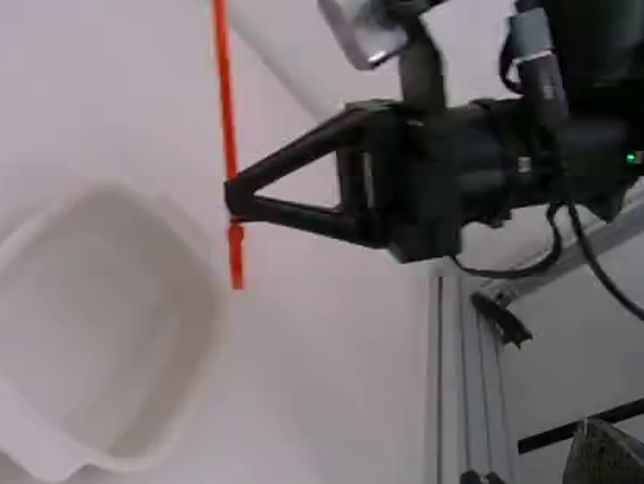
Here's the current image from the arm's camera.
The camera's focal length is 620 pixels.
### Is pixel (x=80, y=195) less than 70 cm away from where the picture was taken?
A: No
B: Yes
B: Yes

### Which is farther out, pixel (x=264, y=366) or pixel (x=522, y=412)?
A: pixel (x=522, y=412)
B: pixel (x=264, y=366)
A: pixel (x=522, y=412)

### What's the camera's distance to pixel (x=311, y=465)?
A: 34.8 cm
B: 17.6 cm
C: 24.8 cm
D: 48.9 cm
D: 48.9 cm

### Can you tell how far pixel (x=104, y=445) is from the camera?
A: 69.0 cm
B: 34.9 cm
B: 34.9 cm

